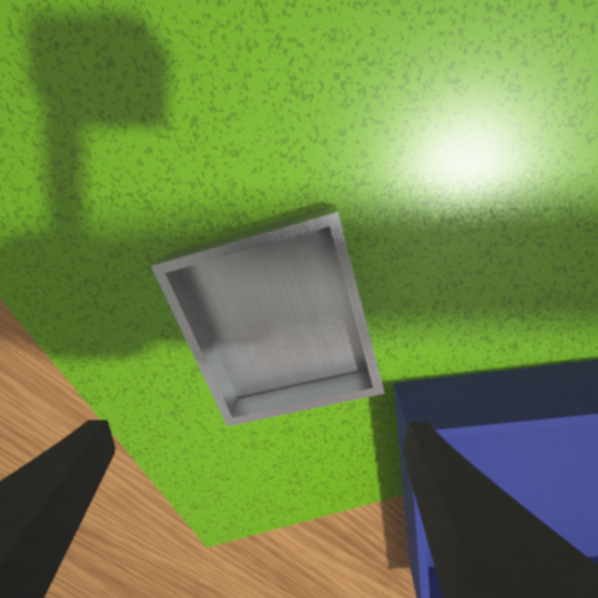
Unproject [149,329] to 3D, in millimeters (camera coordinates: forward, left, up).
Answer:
(195, 79, -16)

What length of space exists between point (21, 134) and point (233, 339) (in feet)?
0.423

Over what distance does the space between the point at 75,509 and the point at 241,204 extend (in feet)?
0.407

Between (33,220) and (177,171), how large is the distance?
7.5cm

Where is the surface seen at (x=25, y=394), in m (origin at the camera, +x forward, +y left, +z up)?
(0.218, 0.160, -0.056)

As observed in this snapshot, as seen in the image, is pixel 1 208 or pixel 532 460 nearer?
pixel 1 208

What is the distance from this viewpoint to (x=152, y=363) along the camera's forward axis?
0.203 meters

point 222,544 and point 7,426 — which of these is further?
point 222,544

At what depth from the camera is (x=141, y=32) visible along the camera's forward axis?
142 millimetres

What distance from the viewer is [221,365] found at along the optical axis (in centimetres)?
19.6

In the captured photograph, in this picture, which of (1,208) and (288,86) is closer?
(288,86)

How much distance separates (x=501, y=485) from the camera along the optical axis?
22.4 centimetres

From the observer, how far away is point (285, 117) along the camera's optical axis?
0.152 meters

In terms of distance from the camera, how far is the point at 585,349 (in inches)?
7.42

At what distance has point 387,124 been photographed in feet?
0.496

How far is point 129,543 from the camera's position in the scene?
269 mm

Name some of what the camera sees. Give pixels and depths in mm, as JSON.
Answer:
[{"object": "tray", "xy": [274, 318], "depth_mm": 186}]

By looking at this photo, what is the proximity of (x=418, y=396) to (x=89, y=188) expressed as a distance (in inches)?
7.27
